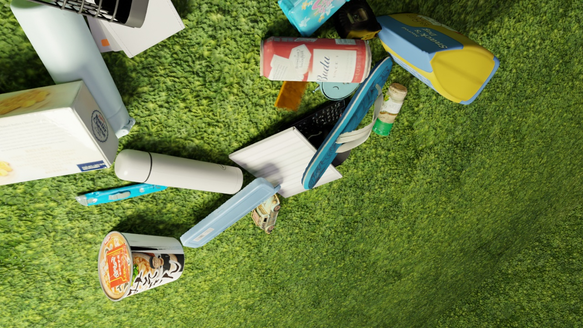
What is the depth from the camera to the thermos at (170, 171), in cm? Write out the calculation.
Edge pixels: (114, 162), (242, 181)
True span across the line of sight ≈ 22.5 cm
Span in pixels = √((242 − 114)² + (181 − 162)²) = 129 px
Focal length ≈ 420 px
Depth = focal length × true span / span in pixels = 420 × 22.5 / 129 = 73.3 cm
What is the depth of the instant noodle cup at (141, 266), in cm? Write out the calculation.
Edge pixels: (97, 264), (184, 264)
True span across the line of sight ≈ 16.5 cm
Span in pixels = 184 − 97 = 87 px
Depth = focal length × true span / span in pixels = 420 × 16.5 / 87 = 79.7 cm
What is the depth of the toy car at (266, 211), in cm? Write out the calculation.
Edge pixels: (252, 219), (280, 201)
True span across the line of sight ≈ 7.1 cm
Span in pixels = √((280 − 252)² + (219 − 201)²) = 33 px
Depth = focal length × true span / span in pixels = 420 × 7.1 / 33 = 90.4 cm
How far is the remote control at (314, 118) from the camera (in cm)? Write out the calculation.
Edge pixels: (279, 131), (349, 100)
True span across the line of sight ≈ 14.9 cm
Span in pixels = √((349 − 279)² + (131 − 100)²) = 77 px
Depth = focal length × true span / span in pixels = 420 × 14.9 / 77 = 81.3 cm
